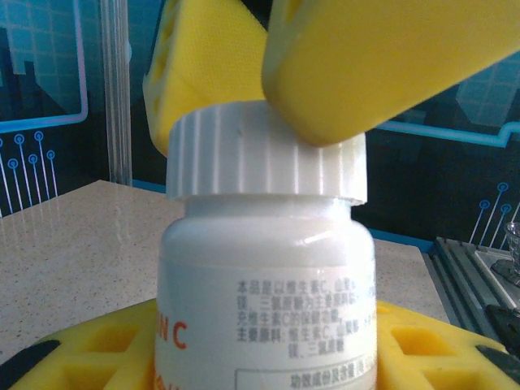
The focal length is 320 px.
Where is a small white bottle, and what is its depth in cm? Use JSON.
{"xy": [266, 294], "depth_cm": 4.8}
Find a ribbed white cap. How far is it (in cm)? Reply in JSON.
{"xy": [233, 148], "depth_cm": 5.0}
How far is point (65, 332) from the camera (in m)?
0.07
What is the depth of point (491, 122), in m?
0.55
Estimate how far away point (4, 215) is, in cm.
53.3
